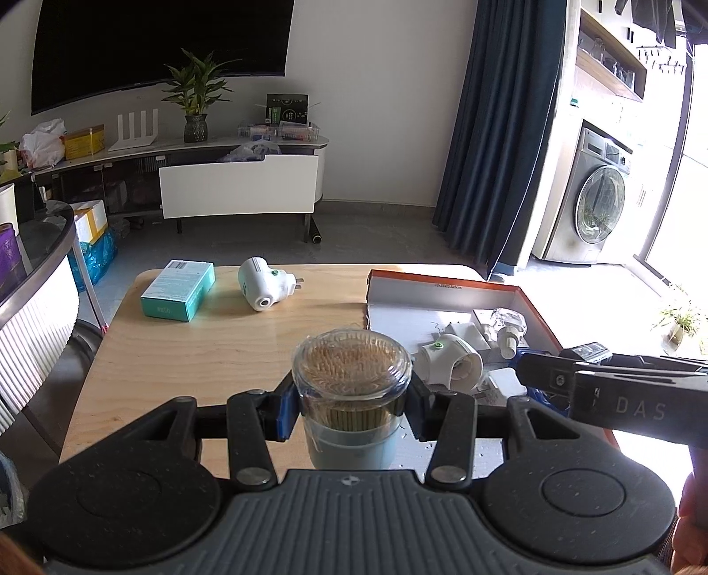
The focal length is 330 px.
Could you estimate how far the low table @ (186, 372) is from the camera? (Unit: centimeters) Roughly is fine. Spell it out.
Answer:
Thirty centimetres
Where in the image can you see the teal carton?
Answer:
(179, 290)
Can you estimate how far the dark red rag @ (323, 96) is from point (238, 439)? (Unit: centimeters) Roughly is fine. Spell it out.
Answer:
Dark red rag not found
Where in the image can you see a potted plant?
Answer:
(195, 104)
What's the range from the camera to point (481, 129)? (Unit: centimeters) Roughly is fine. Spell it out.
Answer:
One hundred twenty centimetres
